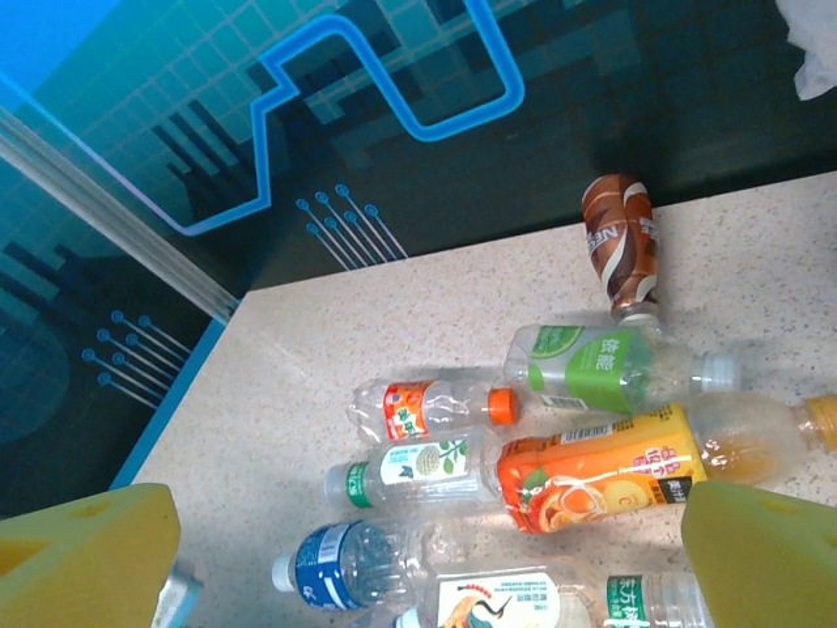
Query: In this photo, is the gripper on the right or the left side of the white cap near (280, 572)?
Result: Right.
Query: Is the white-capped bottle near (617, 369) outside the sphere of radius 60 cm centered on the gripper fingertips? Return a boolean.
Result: False
